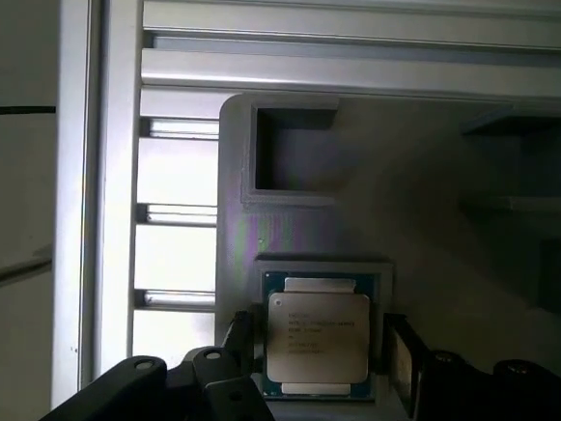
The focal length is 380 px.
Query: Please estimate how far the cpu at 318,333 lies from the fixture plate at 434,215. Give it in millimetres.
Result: about 72 millimeters
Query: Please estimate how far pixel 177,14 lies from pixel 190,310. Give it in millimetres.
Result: about 135 millimeters
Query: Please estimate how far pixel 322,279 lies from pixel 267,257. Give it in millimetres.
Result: about 26 millimeters
